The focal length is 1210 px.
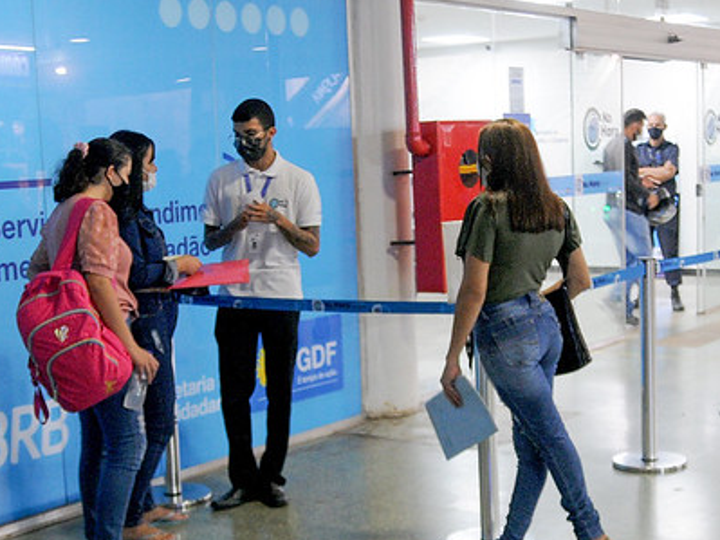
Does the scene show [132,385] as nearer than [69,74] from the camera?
Yes

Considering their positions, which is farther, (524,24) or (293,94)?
(524,24)

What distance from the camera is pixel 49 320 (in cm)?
377

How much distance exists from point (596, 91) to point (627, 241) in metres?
1.28

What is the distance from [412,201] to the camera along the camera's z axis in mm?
6759

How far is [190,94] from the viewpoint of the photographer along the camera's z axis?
560 centimetres

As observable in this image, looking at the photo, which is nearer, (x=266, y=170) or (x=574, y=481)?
(x=574, y=481)

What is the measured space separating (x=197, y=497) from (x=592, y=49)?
4940mm

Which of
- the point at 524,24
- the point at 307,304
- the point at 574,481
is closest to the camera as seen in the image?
the point at 574,481

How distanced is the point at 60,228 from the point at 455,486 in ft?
7.31

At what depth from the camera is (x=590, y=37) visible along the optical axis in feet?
28.4

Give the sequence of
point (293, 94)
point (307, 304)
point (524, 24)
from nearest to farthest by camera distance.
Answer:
1. point (307, 304)
2. point (293, 94)
3. point (524, 24)

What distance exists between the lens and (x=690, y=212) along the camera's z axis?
12657mm

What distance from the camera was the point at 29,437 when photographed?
16.1 ft

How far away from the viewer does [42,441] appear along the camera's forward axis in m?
4.96

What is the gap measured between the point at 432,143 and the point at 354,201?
525 millimetres

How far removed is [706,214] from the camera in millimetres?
11511

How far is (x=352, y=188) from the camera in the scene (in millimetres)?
6674

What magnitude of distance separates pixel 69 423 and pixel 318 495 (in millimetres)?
1113

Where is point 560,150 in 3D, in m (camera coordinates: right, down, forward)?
(1.42, -0.84, 8.74)

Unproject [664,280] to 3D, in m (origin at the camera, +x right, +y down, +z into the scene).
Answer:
(3.08, 0.12, 12.41)

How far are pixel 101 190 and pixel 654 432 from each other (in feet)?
9.09

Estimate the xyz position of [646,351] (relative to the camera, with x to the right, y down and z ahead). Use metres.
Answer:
(1.26, 0.36, 5.38)
